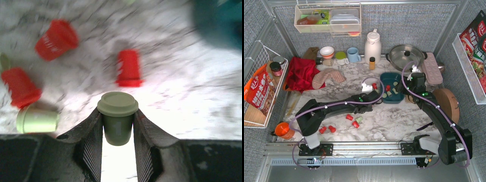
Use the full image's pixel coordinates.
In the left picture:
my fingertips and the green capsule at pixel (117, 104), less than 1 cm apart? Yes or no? No
